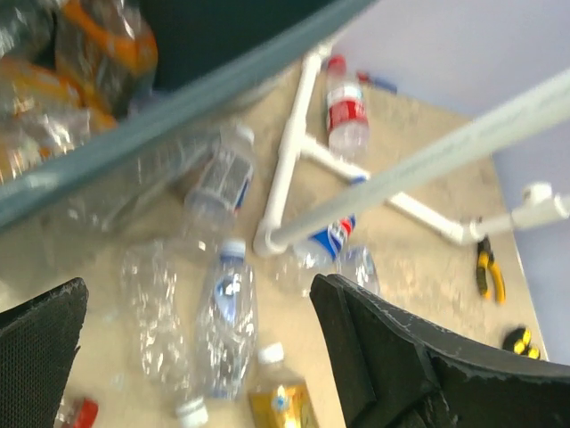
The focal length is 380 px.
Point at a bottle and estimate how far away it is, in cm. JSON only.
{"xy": [279, 394], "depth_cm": 41.0}
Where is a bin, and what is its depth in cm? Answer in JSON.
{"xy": [229, 42], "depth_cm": 35.9}
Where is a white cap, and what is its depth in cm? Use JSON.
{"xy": [271, 354], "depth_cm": 43.4}
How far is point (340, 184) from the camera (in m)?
0.623
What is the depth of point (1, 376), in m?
0.086
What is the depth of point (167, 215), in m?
0.483
